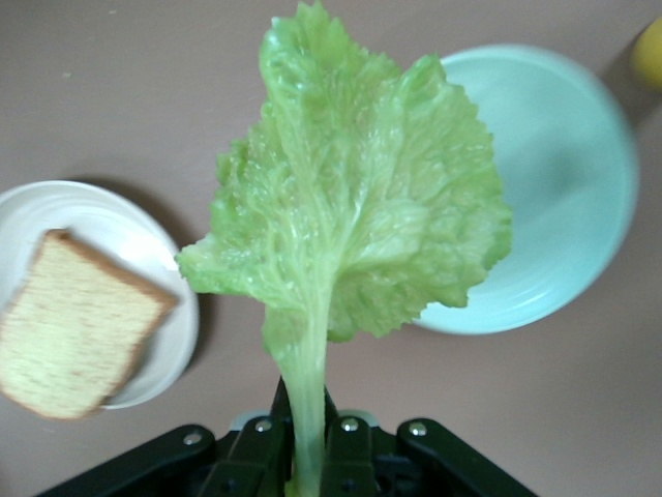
### the depth at the lettuce @ column 352, row 198? Report lengths in cm. No need to be exact. Leave out the unit. Don't guess: give 'None' if it isn't shown.
13

### is the camera less than 60 centimetres away from the mint-green plate
Return a boolean. Don't guess: give 'None' if it isn't shown.
true

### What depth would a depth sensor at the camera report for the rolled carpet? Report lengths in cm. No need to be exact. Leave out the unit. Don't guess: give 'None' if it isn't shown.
None

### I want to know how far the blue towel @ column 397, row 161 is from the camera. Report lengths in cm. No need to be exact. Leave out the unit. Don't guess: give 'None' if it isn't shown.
None

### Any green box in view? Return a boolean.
false

